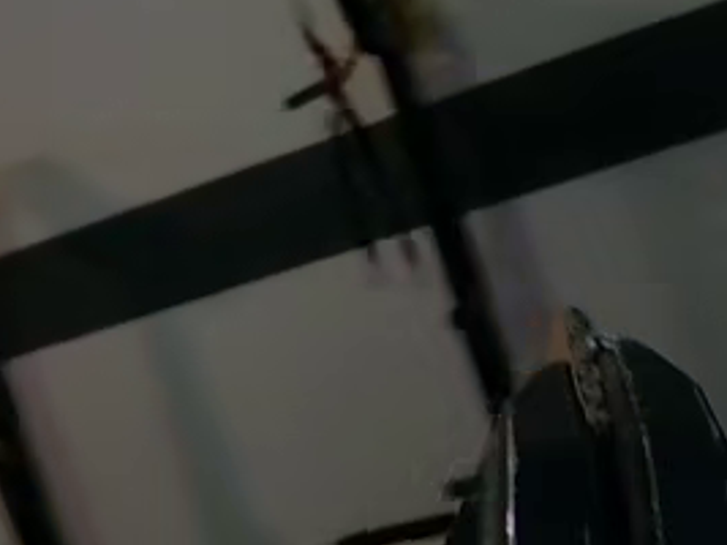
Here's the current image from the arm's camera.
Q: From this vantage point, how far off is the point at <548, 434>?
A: 8.9 centimeters.
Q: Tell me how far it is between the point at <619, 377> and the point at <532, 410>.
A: 0.8 centimeters.
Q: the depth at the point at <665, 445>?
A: 8.5 centimeters.
